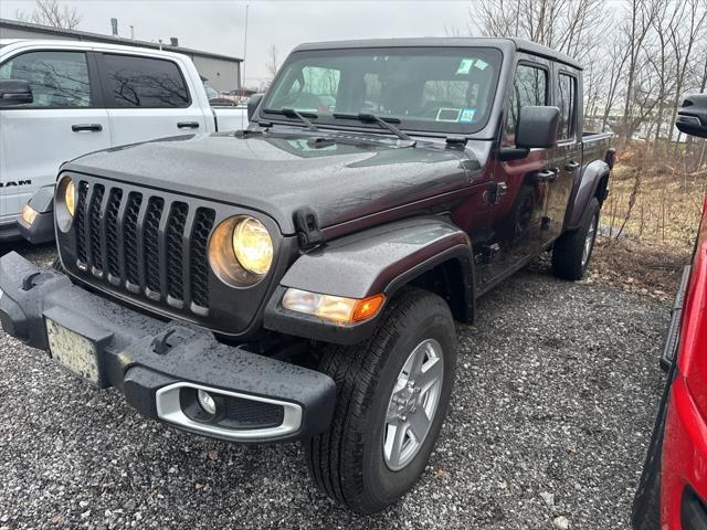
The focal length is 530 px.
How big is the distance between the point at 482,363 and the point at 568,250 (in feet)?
6.40

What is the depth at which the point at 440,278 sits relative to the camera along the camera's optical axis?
246 centimetres

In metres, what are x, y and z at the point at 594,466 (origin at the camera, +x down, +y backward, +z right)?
(0.93, -2.48, 1.12)

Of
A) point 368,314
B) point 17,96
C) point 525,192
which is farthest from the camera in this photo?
point 17,96

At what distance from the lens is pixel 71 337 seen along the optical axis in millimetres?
1942

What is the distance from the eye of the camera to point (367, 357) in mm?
1839

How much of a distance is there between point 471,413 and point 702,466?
1.55 meters

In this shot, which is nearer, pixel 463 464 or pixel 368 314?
pixel 368 314

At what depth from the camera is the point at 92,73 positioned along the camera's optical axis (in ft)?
16.7

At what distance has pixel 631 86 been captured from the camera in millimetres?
12266

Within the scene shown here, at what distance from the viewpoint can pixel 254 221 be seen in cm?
176

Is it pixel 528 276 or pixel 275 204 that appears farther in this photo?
pixel 528 276

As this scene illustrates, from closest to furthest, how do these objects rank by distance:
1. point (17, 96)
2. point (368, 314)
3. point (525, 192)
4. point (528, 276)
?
point (368, 314), point (525, 192), point (17, 96), point (528, 276)

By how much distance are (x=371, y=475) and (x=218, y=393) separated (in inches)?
26.5

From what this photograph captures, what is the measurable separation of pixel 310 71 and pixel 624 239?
5026 millimetres

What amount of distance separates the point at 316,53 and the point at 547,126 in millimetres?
1646

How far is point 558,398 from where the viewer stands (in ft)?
9.93

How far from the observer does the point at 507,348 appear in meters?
3.58

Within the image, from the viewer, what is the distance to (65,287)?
2203mm

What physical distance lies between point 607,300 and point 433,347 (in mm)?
2984

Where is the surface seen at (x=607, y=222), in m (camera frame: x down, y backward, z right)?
(-0.62, -7.83, 3.71)

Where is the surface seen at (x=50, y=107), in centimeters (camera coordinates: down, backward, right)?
(-140, -477, -270)
